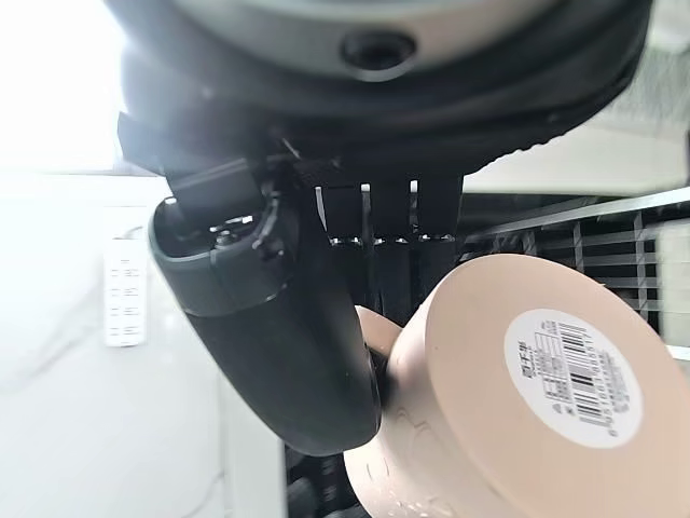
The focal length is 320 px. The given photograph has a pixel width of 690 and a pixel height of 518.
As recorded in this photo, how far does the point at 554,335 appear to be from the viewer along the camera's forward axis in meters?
0.081

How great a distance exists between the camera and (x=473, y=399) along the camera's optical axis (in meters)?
0.071

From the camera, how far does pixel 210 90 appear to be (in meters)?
0.047

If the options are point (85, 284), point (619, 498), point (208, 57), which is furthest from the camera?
point (85, 284)

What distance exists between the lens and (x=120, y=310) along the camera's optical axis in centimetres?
50.0

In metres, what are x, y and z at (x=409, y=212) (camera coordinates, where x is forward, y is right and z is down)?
(0.131, 0.026, -0.023)

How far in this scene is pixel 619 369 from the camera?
80mm

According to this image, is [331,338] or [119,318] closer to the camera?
[331,338]

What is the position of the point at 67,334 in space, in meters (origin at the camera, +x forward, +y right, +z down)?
(0.479, -0.405, 0.094)

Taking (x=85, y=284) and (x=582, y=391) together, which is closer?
(x=582, y=391)

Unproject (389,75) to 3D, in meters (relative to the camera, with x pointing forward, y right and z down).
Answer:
(0.047, 0.007, -0.028)

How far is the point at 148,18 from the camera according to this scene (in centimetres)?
4.1

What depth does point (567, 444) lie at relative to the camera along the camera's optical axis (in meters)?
0.070

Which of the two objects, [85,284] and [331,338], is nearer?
[331,338]

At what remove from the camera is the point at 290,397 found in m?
0.068

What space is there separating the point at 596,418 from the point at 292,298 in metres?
0.074

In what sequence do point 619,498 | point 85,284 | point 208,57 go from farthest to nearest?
point 85,284
point 619,498
point 208,57

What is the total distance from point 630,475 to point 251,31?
10.6 centimetres

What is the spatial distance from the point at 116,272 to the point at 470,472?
0.575 metres

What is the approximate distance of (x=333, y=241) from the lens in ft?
0.434

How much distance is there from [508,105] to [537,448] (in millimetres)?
67

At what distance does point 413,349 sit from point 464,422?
18mm
